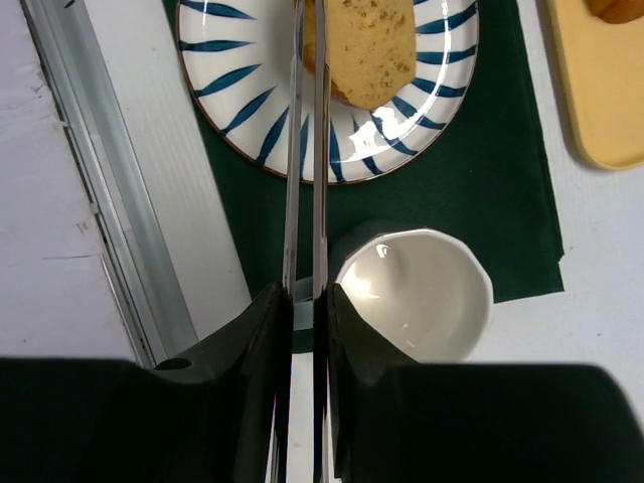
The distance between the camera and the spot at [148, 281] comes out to 30.2 cm.
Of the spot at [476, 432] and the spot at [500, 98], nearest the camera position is the spot at [476, 432].
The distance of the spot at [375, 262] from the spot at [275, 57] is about 16.1 cm.
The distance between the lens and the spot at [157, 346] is 31.0 cm.
